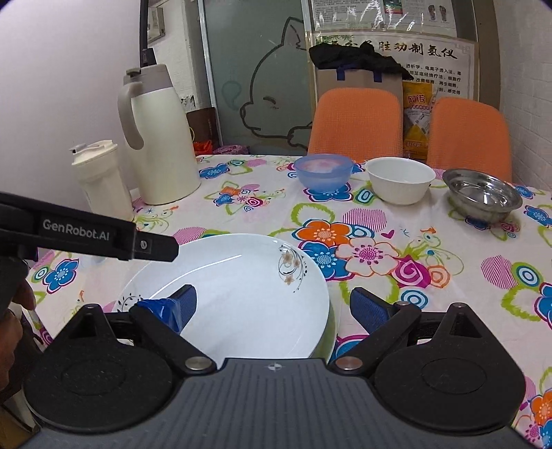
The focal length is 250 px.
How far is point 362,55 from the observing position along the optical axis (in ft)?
3.225

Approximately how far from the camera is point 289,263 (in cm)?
22.0

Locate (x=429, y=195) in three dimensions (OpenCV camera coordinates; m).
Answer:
(0.259, -0.051, 0.381)

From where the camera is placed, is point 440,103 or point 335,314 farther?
point 440,103

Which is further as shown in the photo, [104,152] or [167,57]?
[167,57]

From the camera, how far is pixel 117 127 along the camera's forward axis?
0.574 metres

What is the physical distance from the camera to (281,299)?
0.202 metres

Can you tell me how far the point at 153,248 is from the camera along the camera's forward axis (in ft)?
0.442

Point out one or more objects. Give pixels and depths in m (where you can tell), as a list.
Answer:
- steel bowl (482, 195): 0.323 m
- white bowl (399, 179)
- white plate (240, 293): 0.215 m
- tall cream jug (162, 139): 0.399 m
- cream tumbler (101, 179): 0.335 m
- blue bowl (324, 172)

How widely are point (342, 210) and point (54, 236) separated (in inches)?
13.62

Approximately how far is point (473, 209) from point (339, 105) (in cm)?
76.0

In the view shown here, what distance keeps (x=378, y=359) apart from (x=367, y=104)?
977 millimetres

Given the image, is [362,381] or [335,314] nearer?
[362,381]

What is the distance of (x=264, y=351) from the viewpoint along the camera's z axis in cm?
16.8

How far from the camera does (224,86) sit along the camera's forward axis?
1559mm

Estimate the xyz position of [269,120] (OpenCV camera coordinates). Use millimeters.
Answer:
(-40, -680, 1578)

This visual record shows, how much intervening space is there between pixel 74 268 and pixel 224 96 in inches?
63.51

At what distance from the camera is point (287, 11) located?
1.130m
